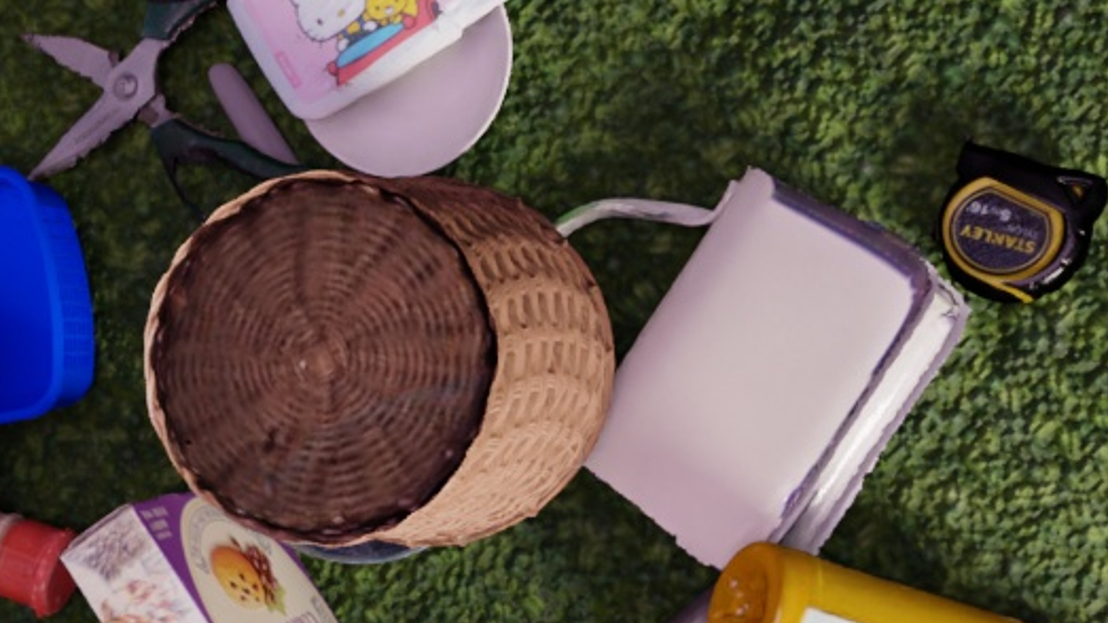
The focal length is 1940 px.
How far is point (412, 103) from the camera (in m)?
0.847
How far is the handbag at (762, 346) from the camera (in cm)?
82.2
